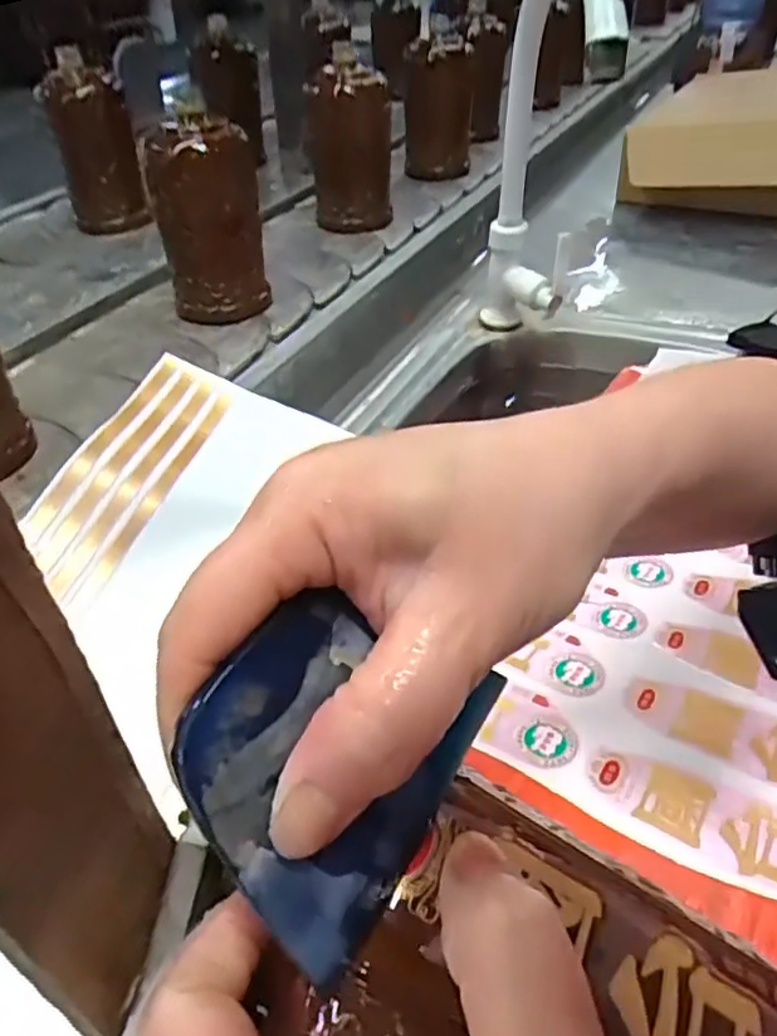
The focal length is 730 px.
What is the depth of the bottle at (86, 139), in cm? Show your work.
Edge pixels: (66, 45), (124, 232)
Actual size ≈ 21.5 cm
Size in pixels = √((124 - 66)² + (232 - 45)²) = 196 px
Distance from the camera = focal length × actual size / size in pixels = 730 × 21.5 / 196 = 80.1 cm
